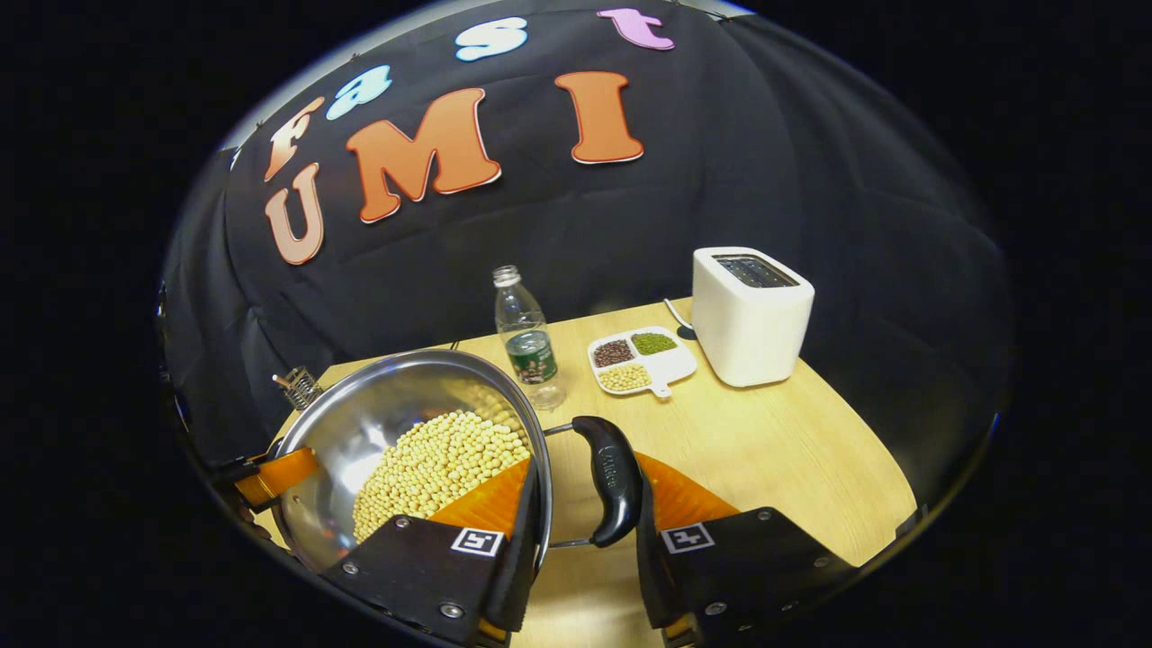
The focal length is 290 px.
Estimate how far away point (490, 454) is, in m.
0.181
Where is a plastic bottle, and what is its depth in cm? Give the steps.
Location: (522, 327)
Edge pixels: (504, 346), (546, 330)
Apparent size = √((546 − 504)² + (346 − 330)²) = 45 px
True size ≈ 5.6 cm
Distance from the camera = focal length × true size ÷ apparent size = 290 × 5.6 ÷ 45 = 36.1 cm
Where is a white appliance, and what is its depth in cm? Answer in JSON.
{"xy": [753, 295], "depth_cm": 28.1}
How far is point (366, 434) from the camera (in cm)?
20.7
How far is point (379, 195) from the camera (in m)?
0.468
